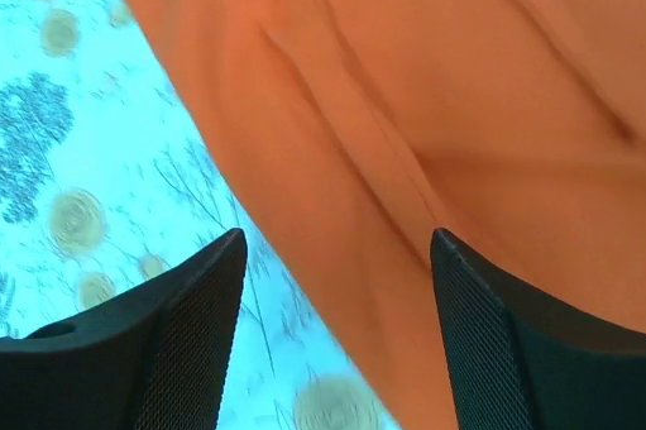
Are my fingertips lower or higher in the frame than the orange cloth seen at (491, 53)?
Lower.
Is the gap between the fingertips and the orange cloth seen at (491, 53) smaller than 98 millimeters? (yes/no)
No.
